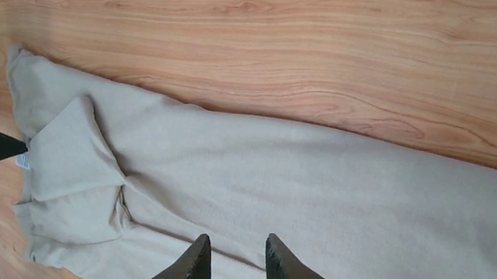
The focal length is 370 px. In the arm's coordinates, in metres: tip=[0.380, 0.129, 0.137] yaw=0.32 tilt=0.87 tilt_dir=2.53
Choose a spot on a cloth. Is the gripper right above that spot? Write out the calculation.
Cloth: at (408, 227)
Spot straight below the gripper: (344, 193)
Offset right in the picture: about 0.042 m
Offset up in the picture: about -0.017 m
Picture right, in the arm's axes = (cos(yaw), sin(yaw)) = (cos(0.32), sin(0.32)) = (0.949, 0.315)
Picture up, in the arm's axes = (-sin(yaw), cos(yaw)) = (-0.315, 0.949)
Move = offset right * picture right + offset up * picture up = 0.042 * (0.949, 0.315) + (-0.017) * (-0.315, 0.949) = (0.045, -0.003) m
New position = tip + move = (0.380, 0.129) + (0.045, -0.003) = (0.425, 0.126) m
Length of the move = sqrt(0.045^2 + (-0.003)^2) = 0.045 m
Lined up (within 0.02 m)? 0.045 >= 0.02, so no
